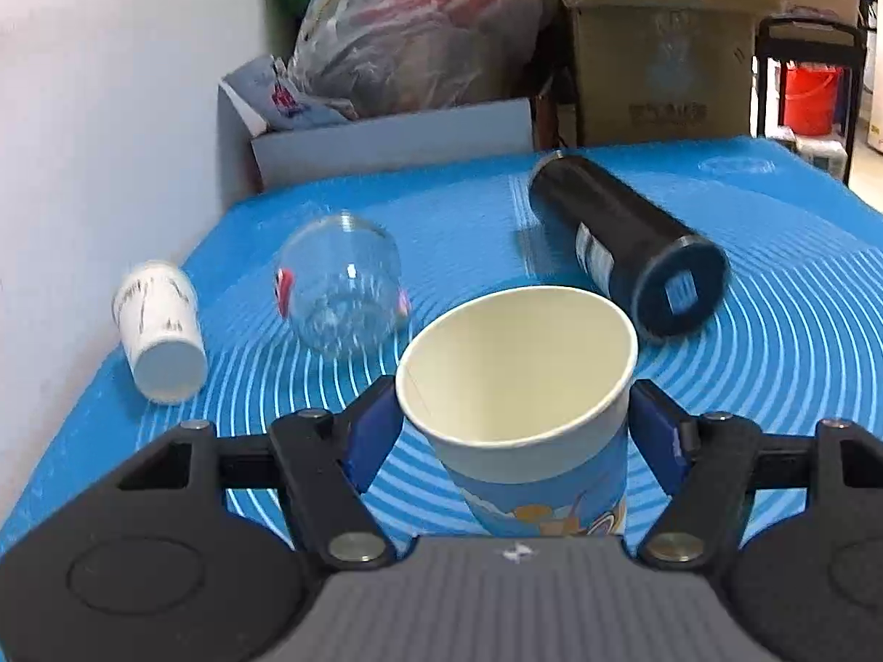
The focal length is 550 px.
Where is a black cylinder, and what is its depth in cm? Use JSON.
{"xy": [644, 259], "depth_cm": 28.9}
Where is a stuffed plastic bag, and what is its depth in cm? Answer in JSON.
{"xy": [437, 22], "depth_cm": 63.1}
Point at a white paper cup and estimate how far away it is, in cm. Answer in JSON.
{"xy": [155, 304], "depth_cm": 28.7}
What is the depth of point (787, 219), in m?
0.44
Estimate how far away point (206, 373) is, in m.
0.29
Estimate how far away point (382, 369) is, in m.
0.31
